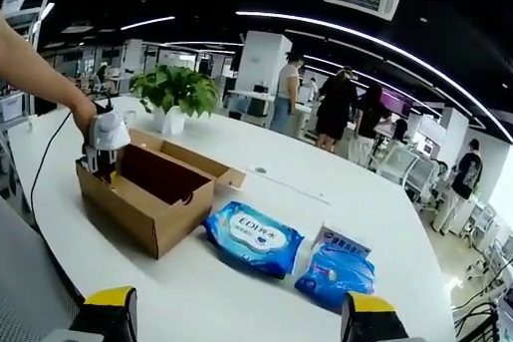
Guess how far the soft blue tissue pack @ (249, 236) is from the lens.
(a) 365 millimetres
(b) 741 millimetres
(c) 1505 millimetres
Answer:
(a) 365 millimetres
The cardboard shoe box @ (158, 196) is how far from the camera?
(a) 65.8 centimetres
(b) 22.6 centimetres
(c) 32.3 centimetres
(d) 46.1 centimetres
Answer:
(d) 46.1 centimetres
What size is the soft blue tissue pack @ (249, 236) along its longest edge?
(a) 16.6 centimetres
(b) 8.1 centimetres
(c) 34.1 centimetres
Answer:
(a) 16.6 centimetres
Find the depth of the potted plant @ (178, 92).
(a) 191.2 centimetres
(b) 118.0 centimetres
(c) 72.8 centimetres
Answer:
(c) 72.8 centimetres
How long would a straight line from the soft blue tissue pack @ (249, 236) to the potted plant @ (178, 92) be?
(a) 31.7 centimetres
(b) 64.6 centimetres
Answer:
(b) 64.6 centimetres
